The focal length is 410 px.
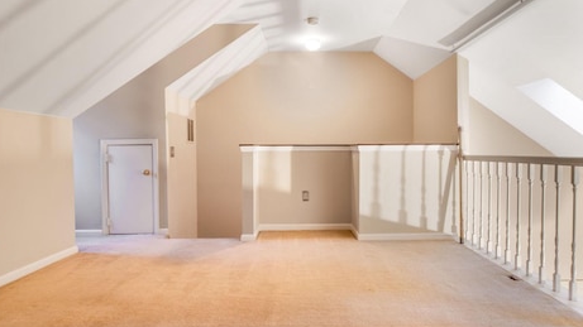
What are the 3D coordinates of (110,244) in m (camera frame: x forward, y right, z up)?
(4.48, -1.95, -0.88)

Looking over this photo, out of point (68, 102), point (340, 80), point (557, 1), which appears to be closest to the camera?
point (557, 1)

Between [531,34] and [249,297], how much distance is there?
3166mm

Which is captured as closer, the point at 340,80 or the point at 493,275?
the point at 493,275

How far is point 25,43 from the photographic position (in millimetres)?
2646

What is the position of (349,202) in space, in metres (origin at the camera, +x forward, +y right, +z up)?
(5.10, 0.74, -0.50)

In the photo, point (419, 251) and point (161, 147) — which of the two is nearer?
point (419, 251)

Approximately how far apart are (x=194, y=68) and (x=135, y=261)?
271 cm

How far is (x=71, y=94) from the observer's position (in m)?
3.65

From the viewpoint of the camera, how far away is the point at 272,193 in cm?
504

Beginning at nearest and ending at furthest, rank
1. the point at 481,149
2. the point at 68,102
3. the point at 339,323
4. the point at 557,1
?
1. the point at 339,323
2. the point at 557,1
3. the point at 68,102
4. the point at 481,149

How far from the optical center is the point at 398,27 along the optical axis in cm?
509

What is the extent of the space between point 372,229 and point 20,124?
11.0ft

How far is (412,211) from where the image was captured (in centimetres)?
436

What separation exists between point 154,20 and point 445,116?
3.41 metres

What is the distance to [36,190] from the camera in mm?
3518

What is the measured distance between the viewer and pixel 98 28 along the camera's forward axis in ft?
10.0

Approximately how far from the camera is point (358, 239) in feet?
14.4

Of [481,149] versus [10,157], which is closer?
[10,157]

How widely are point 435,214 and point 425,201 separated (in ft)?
0.58

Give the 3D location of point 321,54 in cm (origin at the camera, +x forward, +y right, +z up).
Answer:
(664, 50, 176)

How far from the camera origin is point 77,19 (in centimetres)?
280

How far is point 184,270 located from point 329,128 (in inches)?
154
